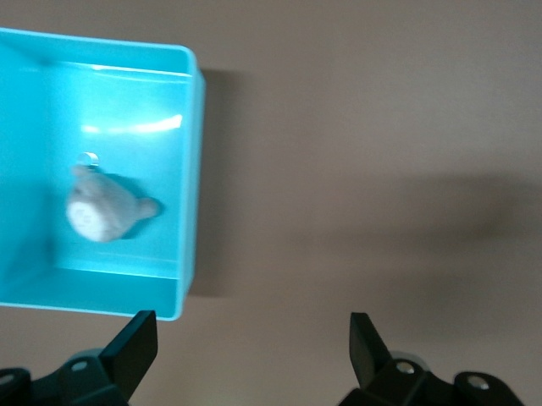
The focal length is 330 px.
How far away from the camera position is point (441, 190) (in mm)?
482

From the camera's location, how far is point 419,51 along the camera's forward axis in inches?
17.51

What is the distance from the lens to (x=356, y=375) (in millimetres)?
138

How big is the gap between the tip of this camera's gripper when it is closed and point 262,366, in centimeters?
42.2

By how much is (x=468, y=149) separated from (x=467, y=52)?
5.22 inches

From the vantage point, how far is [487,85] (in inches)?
17.85

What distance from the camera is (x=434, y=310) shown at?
1.702ft

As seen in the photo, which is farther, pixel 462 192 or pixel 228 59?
pixel 462 192

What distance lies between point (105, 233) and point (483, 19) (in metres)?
0.580

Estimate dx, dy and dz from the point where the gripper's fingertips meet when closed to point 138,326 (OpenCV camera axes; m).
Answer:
(-0.045, -0.013, -0.030)

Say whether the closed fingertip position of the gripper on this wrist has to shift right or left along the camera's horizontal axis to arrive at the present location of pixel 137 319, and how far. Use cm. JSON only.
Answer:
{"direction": "left", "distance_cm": 4.8}

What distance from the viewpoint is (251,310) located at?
0.516 meters

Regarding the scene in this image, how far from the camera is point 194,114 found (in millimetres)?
390

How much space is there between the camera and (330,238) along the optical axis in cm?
49.4

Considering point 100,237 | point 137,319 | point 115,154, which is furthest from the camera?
point 115,154

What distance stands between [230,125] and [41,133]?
0.872 ft

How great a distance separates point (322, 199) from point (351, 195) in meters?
0.043

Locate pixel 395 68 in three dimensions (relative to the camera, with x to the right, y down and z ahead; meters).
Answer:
(0.167, -0.190, 0.449)

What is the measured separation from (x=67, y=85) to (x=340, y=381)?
2.011 feet

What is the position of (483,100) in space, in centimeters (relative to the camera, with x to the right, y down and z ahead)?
(29.4, -15.0, 45.7)

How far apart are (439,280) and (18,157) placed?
62.4cm

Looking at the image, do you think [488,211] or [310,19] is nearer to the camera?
[310,19]

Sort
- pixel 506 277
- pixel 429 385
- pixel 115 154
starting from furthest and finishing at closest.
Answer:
pixel 506 277 → pixel 115 154 → pixel 429 385

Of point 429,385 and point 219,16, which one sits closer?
point 429,385

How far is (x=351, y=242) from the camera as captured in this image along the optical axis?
19.53 inches

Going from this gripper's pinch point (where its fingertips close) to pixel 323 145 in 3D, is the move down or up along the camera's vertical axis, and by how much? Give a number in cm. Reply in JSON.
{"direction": "up", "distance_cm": 15.0}

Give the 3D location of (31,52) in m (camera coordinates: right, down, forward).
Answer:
(-0.304, -0.194, 0.409)
